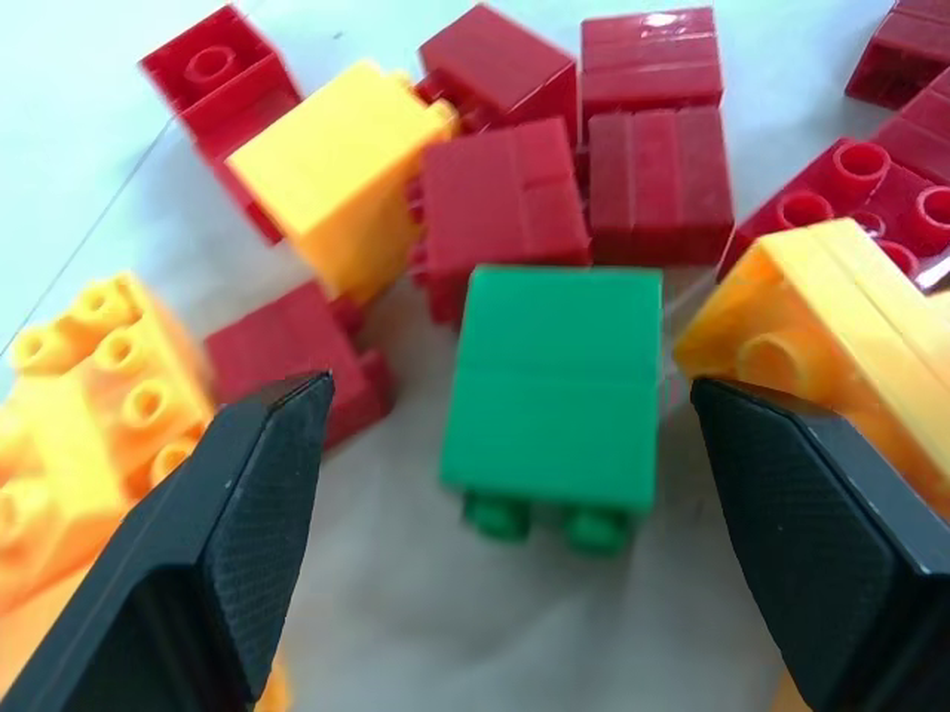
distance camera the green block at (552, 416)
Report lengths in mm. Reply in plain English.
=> The green block at (552, 416) has a depth from the camera of 87 mm.
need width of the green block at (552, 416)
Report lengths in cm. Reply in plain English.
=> A grasp on the green block at (552, 416) requires a jaw opening of about 3.0 cm.
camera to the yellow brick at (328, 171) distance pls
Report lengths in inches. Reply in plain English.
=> In this image, the depth of the yellow brick at (328, 171) is roughly 4.6 in.
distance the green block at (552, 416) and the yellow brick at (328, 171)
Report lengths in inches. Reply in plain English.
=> The green block at (552, 416) and the yellow brick at (328, 171) are 2.7 in apart.
